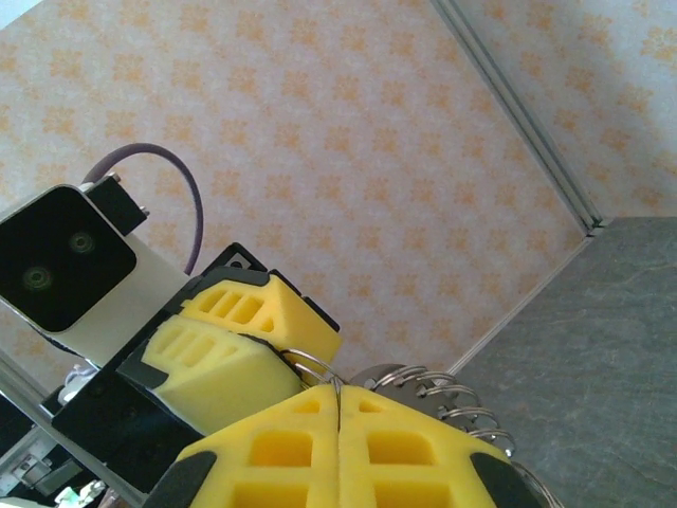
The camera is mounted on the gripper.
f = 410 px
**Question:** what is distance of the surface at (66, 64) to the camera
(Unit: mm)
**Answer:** Estimated at 674 millimetres.

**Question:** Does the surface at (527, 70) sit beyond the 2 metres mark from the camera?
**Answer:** No.

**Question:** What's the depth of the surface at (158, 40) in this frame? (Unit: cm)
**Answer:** It's about 69.9 centimetres away.

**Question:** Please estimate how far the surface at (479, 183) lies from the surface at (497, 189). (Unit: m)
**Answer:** I get 0.043 metres.

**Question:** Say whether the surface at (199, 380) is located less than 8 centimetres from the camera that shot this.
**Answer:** No.

